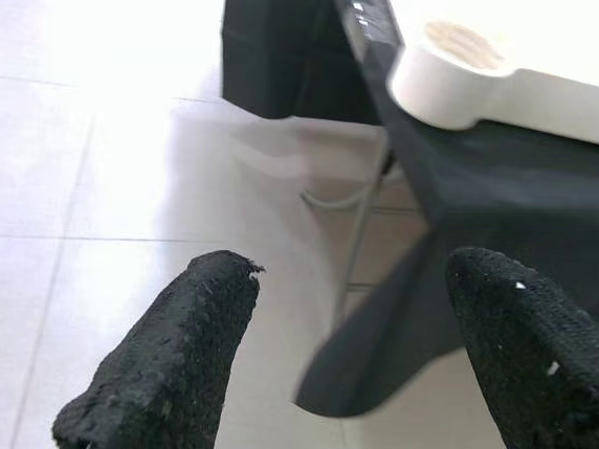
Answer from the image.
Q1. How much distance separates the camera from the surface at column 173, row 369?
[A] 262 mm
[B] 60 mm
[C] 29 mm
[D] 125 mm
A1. B

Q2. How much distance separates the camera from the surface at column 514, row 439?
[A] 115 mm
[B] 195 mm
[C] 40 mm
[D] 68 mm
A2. D

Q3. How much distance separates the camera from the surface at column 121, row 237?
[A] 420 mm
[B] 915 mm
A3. B

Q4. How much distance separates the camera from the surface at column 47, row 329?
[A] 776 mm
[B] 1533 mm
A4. A

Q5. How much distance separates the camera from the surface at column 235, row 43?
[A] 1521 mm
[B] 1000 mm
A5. B

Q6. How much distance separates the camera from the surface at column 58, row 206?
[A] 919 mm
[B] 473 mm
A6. A

